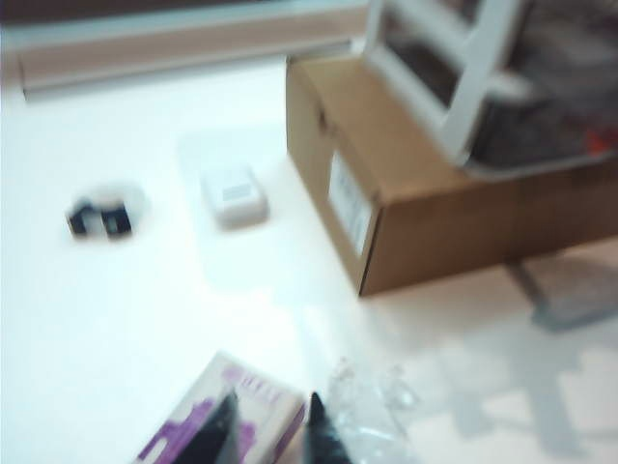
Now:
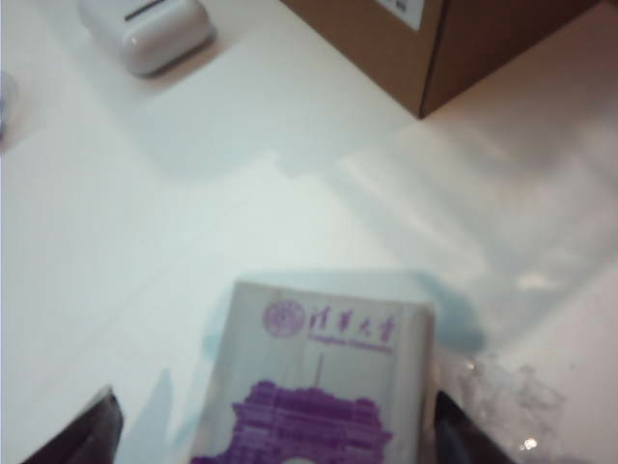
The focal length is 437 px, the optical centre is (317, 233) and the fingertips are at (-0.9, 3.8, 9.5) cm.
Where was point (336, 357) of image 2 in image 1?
[246, 401]
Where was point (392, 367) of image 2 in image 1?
[271, 414]
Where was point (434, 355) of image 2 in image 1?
[296, 422]
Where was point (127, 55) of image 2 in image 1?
[217, 215]
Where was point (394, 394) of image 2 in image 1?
[266, 425]
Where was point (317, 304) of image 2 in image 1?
[249, 374]
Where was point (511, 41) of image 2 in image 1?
[422, 271]
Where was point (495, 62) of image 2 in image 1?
[413, 279]
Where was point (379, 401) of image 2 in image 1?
[258, 424]
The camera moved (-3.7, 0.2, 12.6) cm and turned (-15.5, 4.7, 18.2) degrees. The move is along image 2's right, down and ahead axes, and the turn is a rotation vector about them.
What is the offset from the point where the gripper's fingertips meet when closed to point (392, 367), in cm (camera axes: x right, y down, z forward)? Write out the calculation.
In image 1: (271, 414)
Lens distortion: small
With the camera's turn undone = (271, 414) rotated by (15.5, -4.7, -18.2) degrees = (277, 299)
Disparity in x = 277 - 392 = -115 px
Pixels from centre = 277 - 317 = -40 px
Depth = (focal length × move right - pixels from centre × move ahead) / disparity = (437 × (-3.7) - (-40) × 12.6) / (-115) = (-1616.9 - (-504)) / (-115) = -1112.9 / (-115) = 9.7 cm
Right of the camera = (x - centre x) × depth / focal length = (392 - 317) × 9.7 / 437 = 1.7 cm
Down from the camera = (y - centre y) × depth / focal length = (367 - 233) × 9.7 / 437 = 3.0 cm
From the fingertips = (right, down, depth) - fingertips = (1.7, 3.0, 9.7) - (-0.9, 3.8, 9.5) = (2.6, -0.8, 0.2) cm
Between the fingers? maybe
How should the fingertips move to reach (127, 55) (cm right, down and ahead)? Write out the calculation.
In image 1: (217, 215)
Lens distortion: small
With the camera's turn undone = (217, 215) rotated by (15.5, -4.7, -18.2) degrees = (154, 133)
Disparity in y = 133 - 55 = 78 px
Pixels from centre = 133 - 233 = -100 px
Depth = (focal length × move down - pixels from centre × move ahead) / disparity = (437 × 0.2 - (-100) × 12.6) / 78 = (87.4 - (-1260)) / 78 = 1347.4 / 78 = 17.3 cm
Right of the camera = (x - centre x) × depth / focal length = (127 - 317) × 17.3 / 437 = -7.5 cm
Down from the camera = (y - centre y) × depth / focal length = (55 - 233) × 17.3 / 437 = -7.0 cm
From the fingertips = (right, down, depth) - fingertips = (-7.5, -7.0, 17.3) - (-0.9, 3.8, 9.5) = (-6.6, -10.8, 7.8) cm
Between the fingers? no
